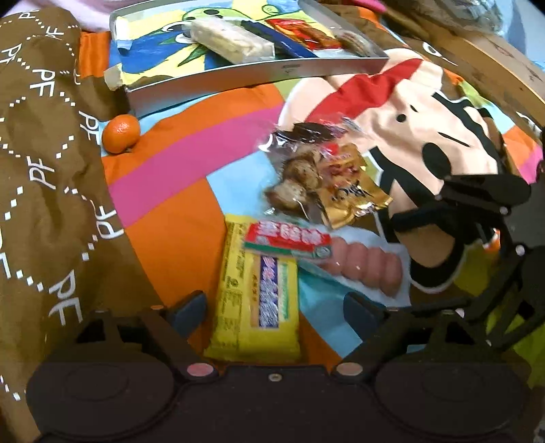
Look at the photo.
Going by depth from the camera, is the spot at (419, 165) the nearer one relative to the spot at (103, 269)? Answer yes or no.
No.
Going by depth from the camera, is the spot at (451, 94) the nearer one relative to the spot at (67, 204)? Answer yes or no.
No.
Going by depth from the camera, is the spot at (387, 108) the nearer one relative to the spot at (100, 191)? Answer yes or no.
No.
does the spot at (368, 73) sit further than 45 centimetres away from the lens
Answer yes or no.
No.
